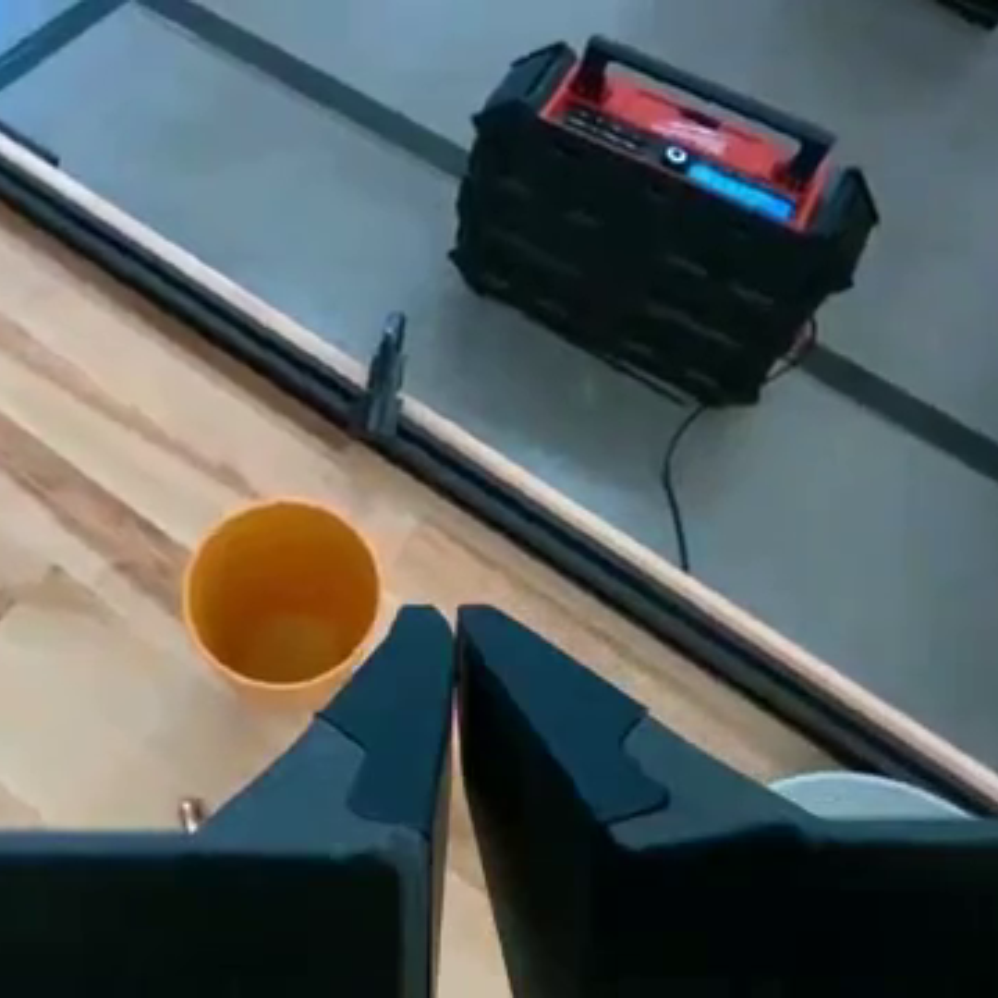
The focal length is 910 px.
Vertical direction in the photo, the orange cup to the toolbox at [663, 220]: up.
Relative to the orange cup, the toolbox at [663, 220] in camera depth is farther.
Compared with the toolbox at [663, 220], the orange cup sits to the left in the photo.
